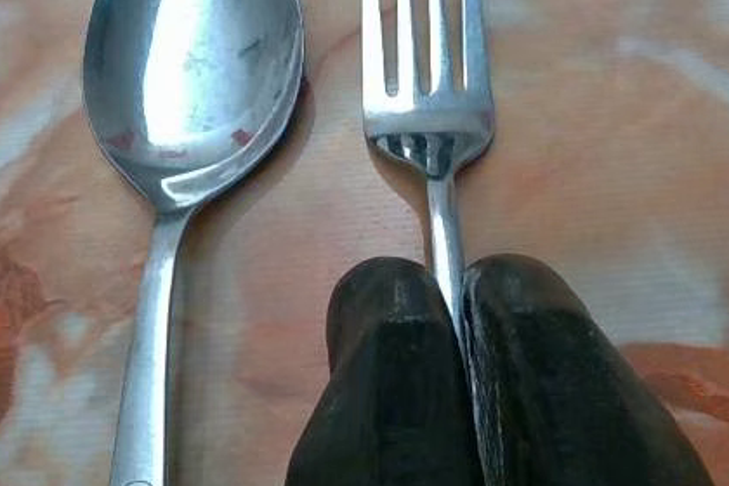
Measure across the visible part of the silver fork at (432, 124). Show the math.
True size: about 2.4 cm
Opposite edges: (365, 126), (494, 123)
Size in pixels = sqrt((494 - 365)^2 + (126 - 123)^2) = 129 px
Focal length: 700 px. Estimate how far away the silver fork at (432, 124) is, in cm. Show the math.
Distance from the camera = focal length * true size / size in pixels = 700 * 2.4 / 129 = 13.0 cm
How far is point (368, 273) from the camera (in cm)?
10.5
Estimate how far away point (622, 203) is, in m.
0.120
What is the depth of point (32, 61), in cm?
15.2
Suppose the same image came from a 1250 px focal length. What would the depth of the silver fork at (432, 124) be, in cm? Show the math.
Distance from the camera = focal length * true size / size in pixels = 1250 * 2.4 / 129 = 23.3 cm
